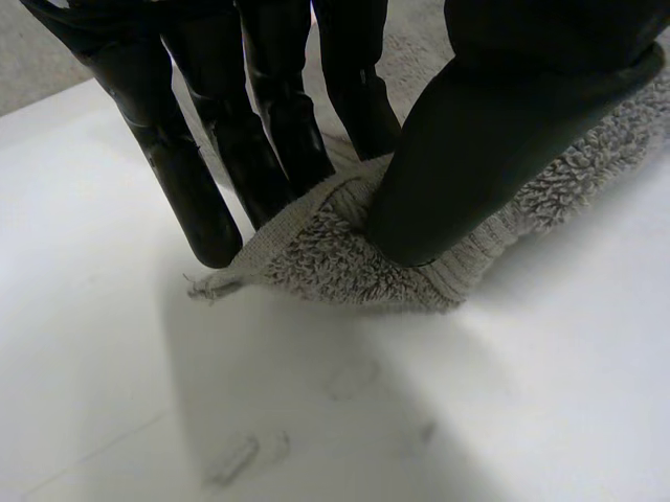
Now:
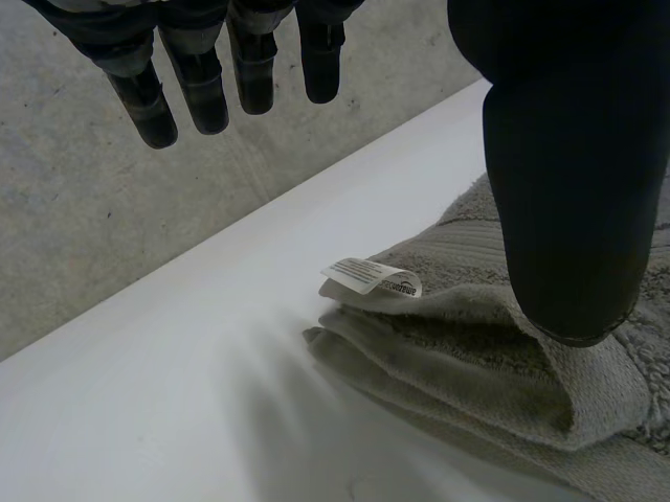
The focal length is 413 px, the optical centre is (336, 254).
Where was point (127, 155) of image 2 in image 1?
out of view
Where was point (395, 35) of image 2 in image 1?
out of view
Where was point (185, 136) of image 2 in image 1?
out of view
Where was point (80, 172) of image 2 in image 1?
out of view
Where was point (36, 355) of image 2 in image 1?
[57, 105]
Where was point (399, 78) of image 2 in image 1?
out of view
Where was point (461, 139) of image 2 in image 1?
out of view
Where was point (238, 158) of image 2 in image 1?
out of view
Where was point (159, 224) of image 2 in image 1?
out of view
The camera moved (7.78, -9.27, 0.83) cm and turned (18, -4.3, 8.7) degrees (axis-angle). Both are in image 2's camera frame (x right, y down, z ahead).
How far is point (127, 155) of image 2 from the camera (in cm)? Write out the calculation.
Match in image 1: out of view, so can't triangulate
Depth ≈ 56.1 cm
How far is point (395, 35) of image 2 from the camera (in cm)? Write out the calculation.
Match in image 1: out of view, so can't triangulate
Depth ≈ 70.7 cm
